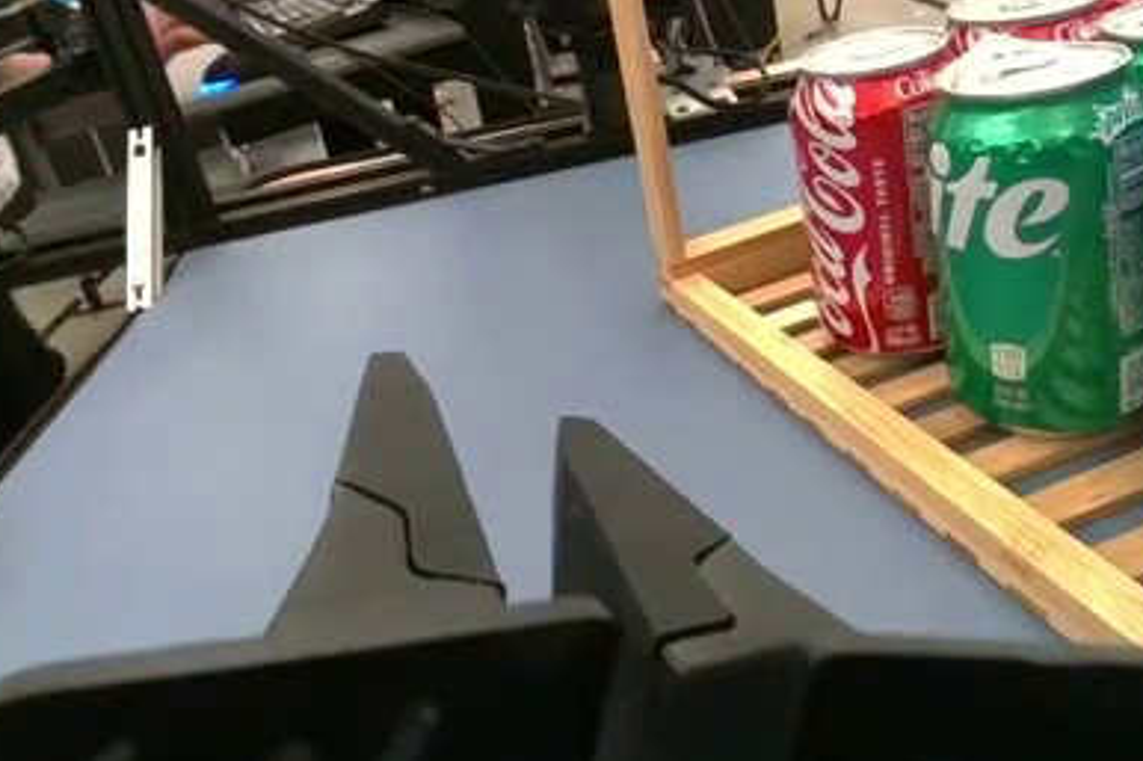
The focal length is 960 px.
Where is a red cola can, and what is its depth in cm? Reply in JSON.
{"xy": [1040, 10], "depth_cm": 38.0}
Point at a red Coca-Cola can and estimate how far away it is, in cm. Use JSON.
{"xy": [863, 90], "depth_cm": 36.8}
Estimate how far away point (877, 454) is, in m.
0.333
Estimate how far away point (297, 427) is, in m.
0.511
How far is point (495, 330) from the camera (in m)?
0.553
